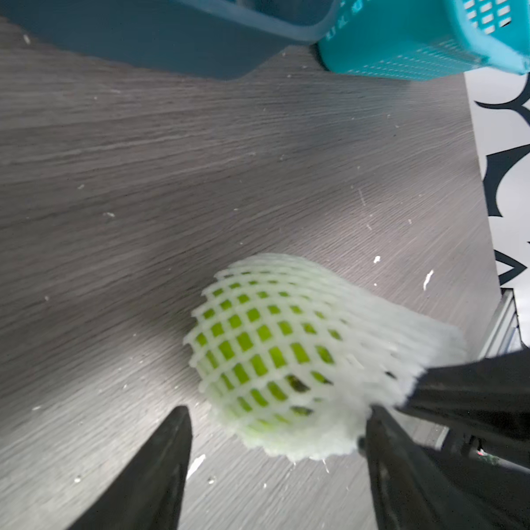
How far off is the custard apple at [268, 353] from the hand's fingertips, in millimetres? Digits only. Answer: 24
